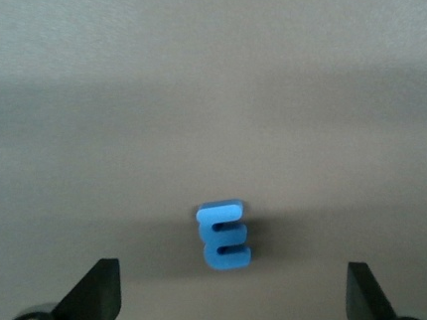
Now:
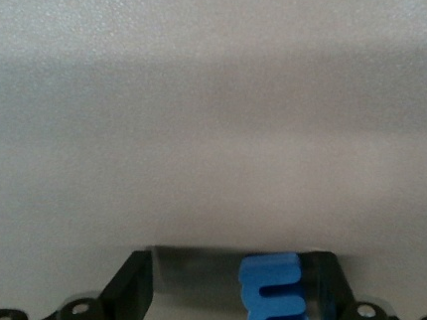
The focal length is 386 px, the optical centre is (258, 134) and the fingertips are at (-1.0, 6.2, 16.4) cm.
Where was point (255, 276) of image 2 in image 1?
[209, 216]
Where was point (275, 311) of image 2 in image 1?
[224, 242]
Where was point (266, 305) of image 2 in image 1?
[217, 238]
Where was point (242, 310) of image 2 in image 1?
[201, 245]
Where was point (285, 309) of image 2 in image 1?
[231, 240]
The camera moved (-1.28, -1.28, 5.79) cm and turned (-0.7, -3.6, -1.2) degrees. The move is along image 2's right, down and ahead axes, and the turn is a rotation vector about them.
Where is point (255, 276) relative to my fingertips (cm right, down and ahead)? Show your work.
Match in image 1: (209, 216)
Lens distortion: small
Without the rotation = (209, 216) rotated by (0.7, 3.6, 1.2) degrees = (232, 210)
Shift in y = 210 - 276 = -66 px
Pixels from centre = 210 - 134 = 76 px
Depth = (focal length * move down - pixels from centre * move ahead) / shift = (386 * (-1.28) - 76 * 5.79) / (-66) = (-494.08 - 440.04) / (-66) = -934.12 / (-66) = 14.2 cm
Right of the camera = (x - centre x) * depth / focal length = (255 - 258) * 14.2 / 386 = -0.1 cm
Down from the camera = (y - centre y) * depth / focal length = (276 - 134) * 14.2 / 386 = 5.2 cm
Offset = (right, down, depth) - fingertips = (-0.1, 5.2, 14.2) - (-1.0, 6.2, 16.4) = (0.9, -1.0, -2.2) cm
Would the fingertips close on that exact spot? maybe
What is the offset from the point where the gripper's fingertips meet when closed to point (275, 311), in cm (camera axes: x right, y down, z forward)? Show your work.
Match in image 1: (224, 242)
Lens distortion: small
Without the rotation = (224, 242) rotated by (0.7, 3.6, 1.2) degrees = (246, 236)
Shift in y = 236 - 311 = -75 px
Pixels from centre = 236 - 134 = 102 px
Depth = (focal length * move down - pixels from centre * move ahead) / shift = (386 * (-1.28) - 102 * 5.79) / (-75) = (-494.08 - 590.58) / (-75) = -1084.66 / (-75) = 14.5 cm
Right of the camera = (x - centre x) * depth / focal length = (275 - 258) * 14.5 / 386 = 0.6 cm
Down from the camera = (y - centre y) * depth / focal length = (311 - 134) * 14.5 / 386 = 6.6 cm
Offset = (right, down, depth) - fingertips = (0.6, 6.6, 14.5) - (-1.0, 6.2, 16.4) = (1.6, 0.4, -1.9) cm
Would the fingertips close on that exact spot? yes
